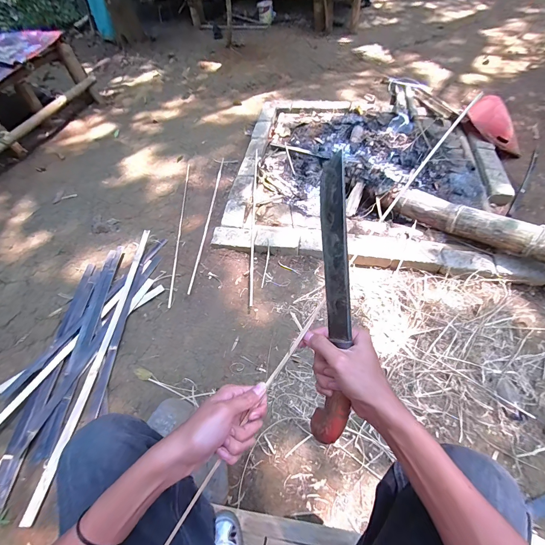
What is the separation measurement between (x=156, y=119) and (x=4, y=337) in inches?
77.64

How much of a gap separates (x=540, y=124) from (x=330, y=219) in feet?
8.621

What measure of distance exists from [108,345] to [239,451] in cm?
102.8

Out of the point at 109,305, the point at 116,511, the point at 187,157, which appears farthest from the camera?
the point at 187,157

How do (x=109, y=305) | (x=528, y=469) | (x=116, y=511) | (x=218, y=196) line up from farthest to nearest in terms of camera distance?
(x=218, y=196)
(x=109, y=305)
(x=528, y=469)
(x=116, y=511)

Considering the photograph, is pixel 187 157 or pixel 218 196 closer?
pixel 218 196

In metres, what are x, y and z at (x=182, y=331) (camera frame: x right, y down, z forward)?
(-0.370, 0.242, 1.179)

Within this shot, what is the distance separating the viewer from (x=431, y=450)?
28.3 cm

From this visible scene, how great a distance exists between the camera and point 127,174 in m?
1.931

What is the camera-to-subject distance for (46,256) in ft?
4.942

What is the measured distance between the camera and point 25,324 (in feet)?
4.146

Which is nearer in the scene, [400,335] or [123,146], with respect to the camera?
[400,335]

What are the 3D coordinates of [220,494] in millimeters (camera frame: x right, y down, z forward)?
(-133, 566, 719)

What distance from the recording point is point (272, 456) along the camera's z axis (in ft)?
2.903

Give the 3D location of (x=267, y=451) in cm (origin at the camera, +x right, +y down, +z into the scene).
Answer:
(-1.7, 56.2, 89.3)

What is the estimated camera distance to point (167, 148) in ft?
7.023

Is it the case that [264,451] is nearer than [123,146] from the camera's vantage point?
Yes

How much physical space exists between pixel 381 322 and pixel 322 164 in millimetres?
1128

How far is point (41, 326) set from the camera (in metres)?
1.256

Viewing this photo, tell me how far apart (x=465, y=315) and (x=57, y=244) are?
1.982 meters

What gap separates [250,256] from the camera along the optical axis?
137.2 cm

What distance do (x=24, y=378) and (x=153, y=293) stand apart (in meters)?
0.545

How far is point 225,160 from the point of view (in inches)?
76.70
